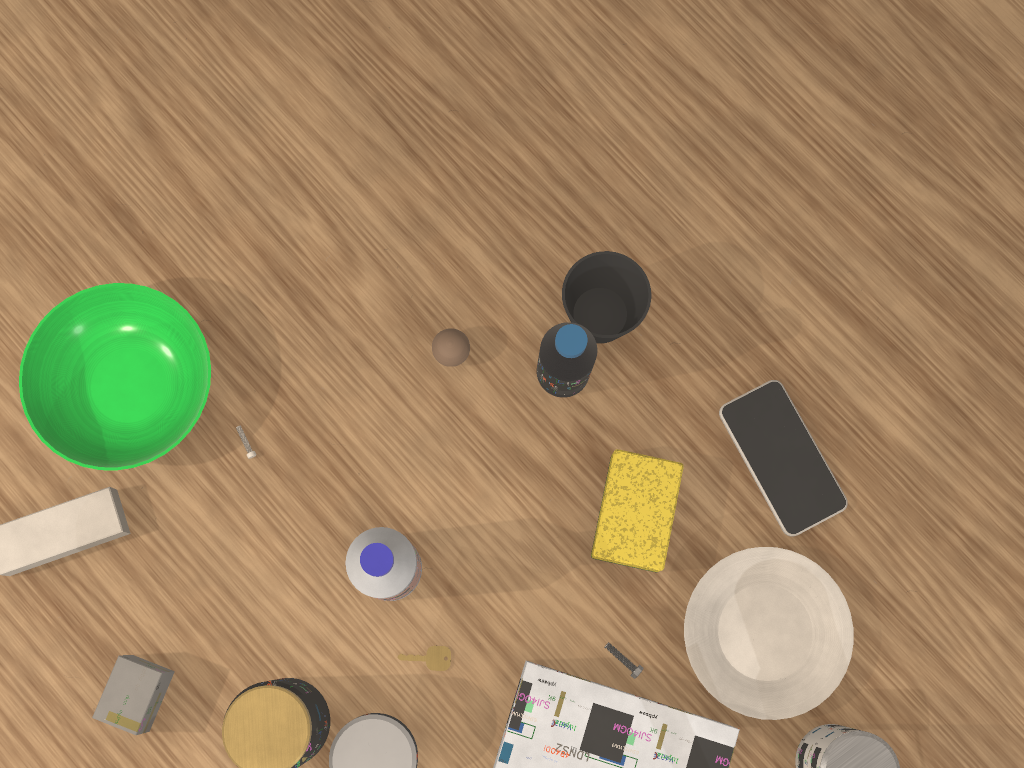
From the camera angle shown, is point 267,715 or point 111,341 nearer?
point 267,715

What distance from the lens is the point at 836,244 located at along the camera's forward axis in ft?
4.672

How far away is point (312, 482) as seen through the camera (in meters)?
1.368

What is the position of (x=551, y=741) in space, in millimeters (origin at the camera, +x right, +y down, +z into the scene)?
(37, 338, 1260)

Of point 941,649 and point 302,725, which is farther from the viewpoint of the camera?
point 941,649

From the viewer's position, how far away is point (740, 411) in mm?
1380

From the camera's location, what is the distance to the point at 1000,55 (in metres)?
1.468

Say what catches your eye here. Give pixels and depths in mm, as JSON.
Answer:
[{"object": "bowl", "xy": [115, 376], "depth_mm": 1382}, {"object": "cup", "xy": [606, 295], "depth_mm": 1406}]

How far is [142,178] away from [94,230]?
7.5 centimetres

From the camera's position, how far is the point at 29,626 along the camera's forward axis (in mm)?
1337

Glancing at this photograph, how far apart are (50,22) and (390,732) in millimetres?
848

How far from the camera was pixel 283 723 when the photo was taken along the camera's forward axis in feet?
3.923

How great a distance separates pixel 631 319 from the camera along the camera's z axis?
1.374 m

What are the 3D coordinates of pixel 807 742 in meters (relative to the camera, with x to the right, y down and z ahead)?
(0.288, 0.349, 1.296)

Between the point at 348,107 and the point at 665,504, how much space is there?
1.797ft

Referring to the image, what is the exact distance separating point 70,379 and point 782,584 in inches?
29.92

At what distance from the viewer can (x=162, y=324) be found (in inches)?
54.22

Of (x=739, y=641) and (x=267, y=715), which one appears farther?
(x=739, y=641)
